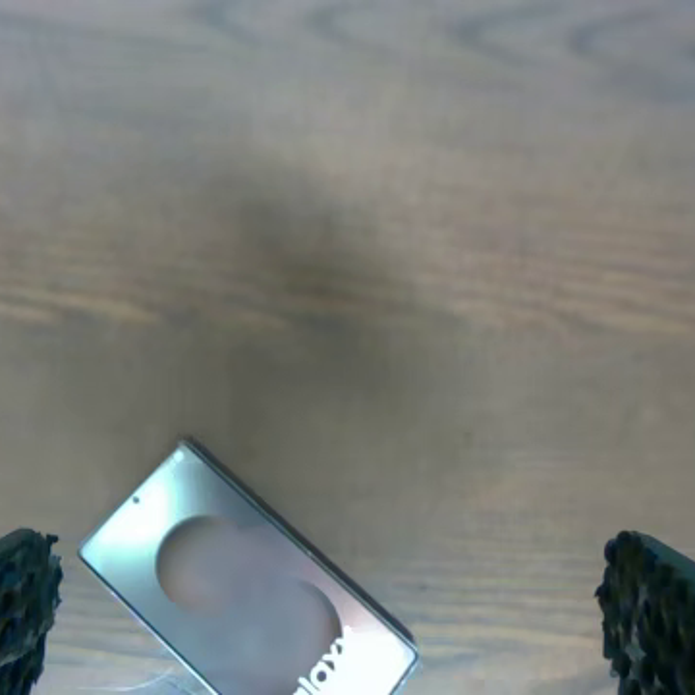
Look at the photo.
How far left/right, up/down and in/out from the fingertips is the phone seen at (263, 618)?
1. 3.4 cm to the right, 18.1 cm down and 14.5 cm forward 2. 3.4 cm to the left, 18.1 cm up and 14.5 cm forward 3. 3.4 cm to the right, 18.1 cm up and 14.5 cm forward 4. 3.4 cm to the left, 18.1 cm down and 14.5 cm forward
4
